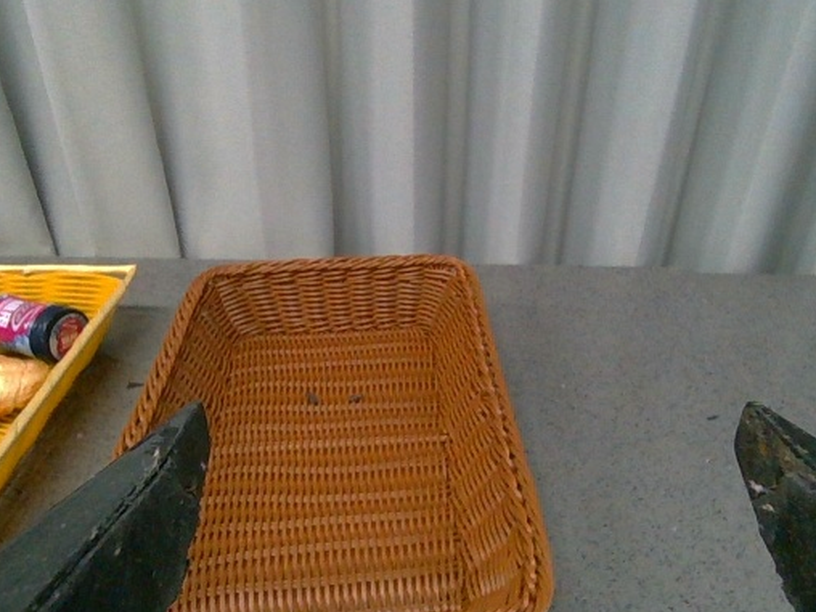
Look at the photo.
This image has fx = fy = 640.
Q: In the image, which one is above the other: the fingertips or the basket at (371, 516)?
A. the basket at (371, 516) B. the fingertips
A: B. the fingertips
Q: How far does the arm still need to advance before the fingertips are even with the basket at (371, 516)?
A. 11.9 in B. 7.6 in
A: B. 7.6 in
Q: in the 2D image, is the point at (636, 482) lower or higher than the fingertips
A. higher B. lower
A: B. lower
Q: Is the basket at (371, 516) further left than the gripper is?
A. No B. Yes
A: B. Yes
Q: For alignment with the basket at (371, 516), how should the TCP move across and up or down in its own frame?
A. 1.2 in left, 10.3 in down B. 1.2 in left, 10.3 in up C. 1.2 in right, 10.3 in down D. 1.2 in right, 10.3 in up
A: A. 1.2 in left, 10.3 in down
